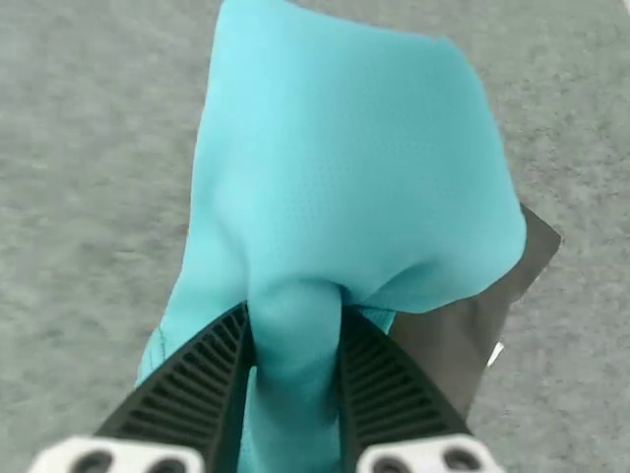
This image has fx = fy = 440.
Along the camera's viewing axis, pixel (65, 194) is 0.287 m out.
Comparing how far pixel (308, 214) and pixel (56, 410) are from the camera, the farther is pixel (56, 410).
The distance between the camera and pixel (356, 343) comes out to 0.110 m.
The estimated depth of pixel (86, 355) from the camera is 0.268 m.
